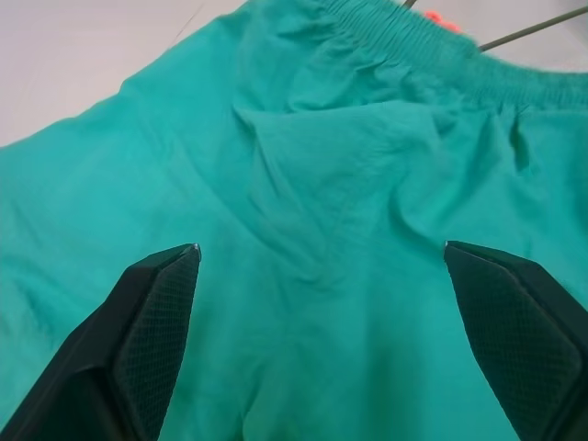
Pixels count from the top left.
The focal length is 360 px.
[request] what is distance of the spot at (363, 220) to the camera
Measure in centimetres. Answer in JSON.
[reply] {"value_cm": 17.7}
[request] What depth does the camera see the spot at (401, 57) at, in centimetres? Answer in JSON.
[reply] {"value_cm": 20.1}
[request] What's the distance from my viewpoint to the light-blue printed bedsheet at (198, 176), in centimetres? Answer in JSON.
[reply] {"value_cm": null}
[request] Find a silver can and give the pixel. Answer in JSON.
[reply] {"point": null}
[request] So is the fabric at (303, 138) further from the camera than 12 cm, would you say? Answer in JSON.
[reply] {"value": true}
